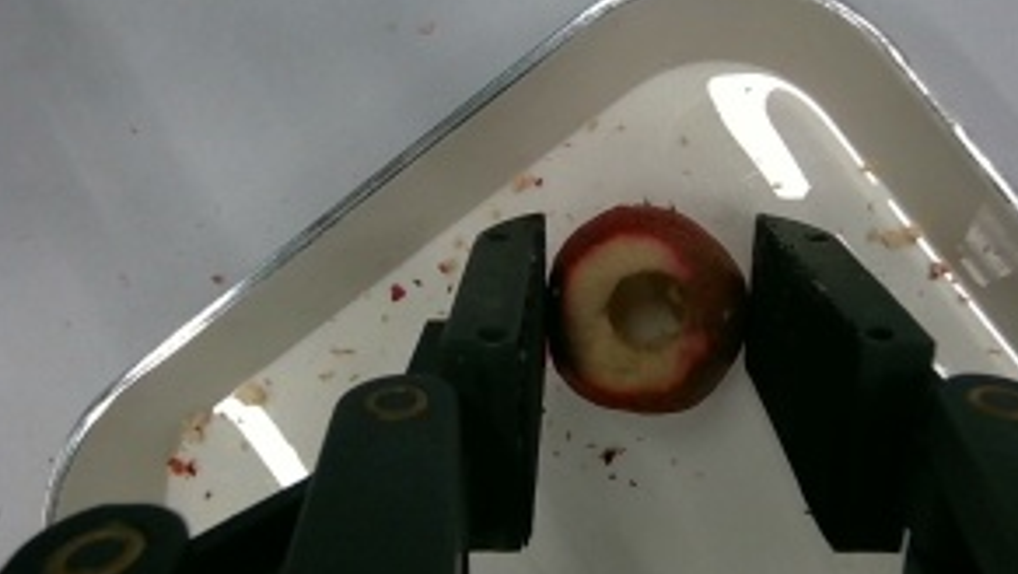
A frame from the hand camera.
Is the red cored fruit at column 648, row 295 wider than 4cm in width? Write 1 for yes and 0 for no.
0
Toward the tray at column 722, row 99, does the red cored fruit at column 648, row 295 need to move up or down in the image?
Up.
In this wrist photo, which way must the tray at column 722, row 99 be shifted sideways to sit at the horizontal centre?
Left.
